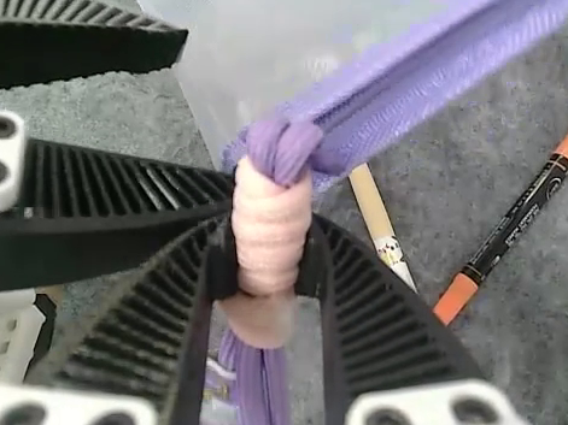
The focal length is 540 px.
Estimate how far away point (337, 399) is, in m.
0.079
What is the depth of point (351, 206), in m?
0.269
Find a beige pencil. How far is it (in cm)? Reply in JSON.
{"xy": [381, 225], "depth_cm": 25.7}
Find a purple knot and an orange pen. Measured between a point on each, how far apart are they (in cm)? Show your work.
Purple knot: pixel (284, 151), depth: about 10.7 cm
Orange pen: pixel (530, 213), depth: about 25.7 cm
Offset across the image: about 11.4 cm
Depth offset = 25.7 - 10.7 = 15.0 cm
Straight-line distance = sqrt(offset across the image^2 + depth offset^2) = sqrt(11.4^2 + 15.0^2) = 18.8 cm
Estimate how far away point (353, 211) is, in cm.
26.9
